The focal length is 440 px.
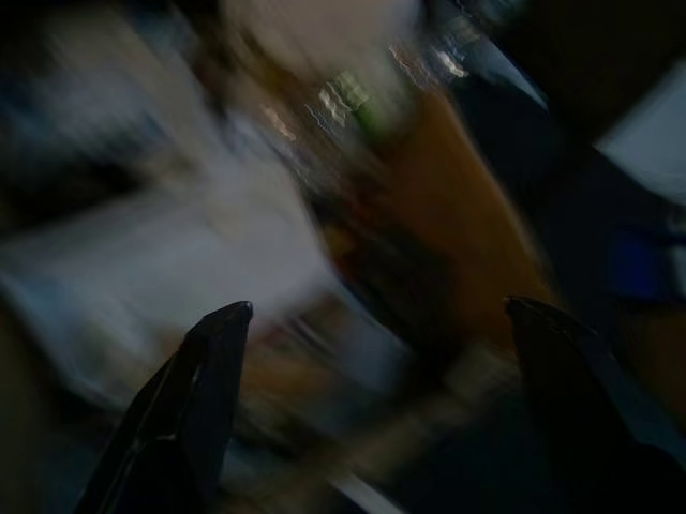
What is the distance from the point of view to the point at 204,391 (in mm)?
76

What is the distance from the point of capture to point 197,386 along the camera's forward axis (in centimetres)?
7.4

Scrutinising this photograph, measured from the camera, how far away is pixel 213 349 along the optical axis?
0.271 ft

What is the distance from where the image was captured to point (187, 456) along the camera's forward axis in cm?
6.9

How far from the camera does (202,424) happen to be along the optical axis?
75 mm

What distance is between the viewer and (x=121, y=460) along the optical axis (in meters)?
0.064

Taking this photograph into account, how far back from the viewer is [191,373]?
0.076 m

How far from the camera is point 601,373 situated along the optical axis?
73mm

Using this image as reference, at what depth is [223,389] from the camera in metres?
0.087
